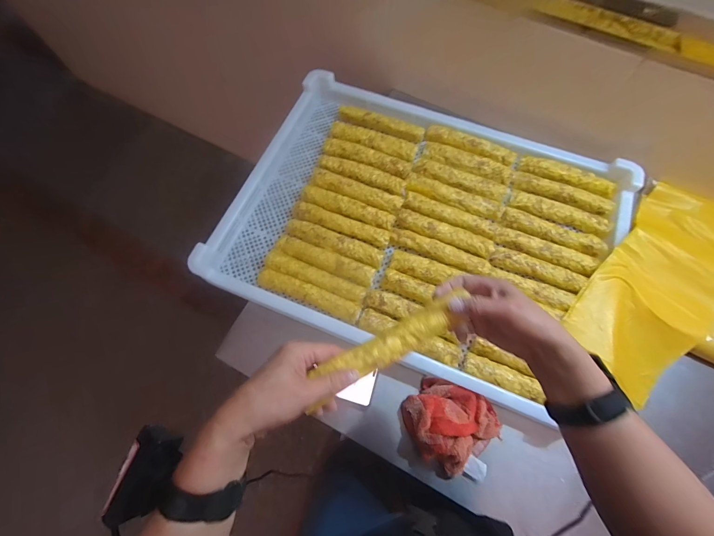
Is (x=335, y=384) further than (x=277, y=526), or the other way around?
(x=277, y=526)

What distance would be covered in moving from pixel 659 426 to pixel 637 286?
0.26 meters

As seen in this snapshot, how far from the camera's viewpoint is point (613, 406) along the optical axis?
0.29m

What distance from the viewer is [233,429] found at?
254mm

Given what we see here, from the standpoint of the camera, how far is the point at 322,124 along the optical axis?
792mm

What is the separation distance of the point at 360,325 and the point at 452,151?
45.7 centimetres

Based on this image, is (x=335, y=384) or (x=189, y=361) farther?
(x=189, y=361)

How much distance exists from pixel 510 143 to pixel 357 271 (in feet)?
1.56

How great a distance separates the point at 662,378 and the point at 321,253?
2.280 feet

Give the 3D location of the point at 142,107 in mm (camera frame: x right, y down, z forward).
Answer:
(-1216, -909, 1764)

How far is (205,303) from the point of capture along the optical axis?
1.56 m

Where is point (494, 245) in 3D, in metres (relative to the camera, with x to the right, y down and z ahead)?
(0.283, -0.047, 0.645)

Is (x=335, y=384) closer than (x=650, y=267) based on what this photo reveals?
Yes

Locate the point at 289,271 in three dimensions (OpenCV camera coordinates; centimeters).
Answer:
(-13.7, 0.8, 62.9)

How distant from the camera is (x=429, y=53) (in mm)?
759

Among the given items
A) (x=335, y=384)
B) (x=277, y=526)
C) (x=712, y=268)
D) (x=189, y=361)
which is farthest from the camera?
(x=189, y=361)

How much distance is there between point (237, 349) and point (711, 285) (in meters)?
0.94

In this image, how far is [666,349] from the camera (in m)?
0.60

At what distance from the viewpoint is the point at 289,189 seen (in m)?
0.74

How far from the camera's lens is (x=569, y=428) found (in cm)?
31.7

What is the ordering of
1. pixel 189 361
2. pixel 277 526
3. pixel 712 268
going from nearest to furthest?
pixel 277 526, pixel 712 268, pixel 189 361

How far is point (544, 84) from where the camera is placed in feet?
2.36

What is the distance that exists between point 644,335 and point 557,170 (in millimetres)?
378
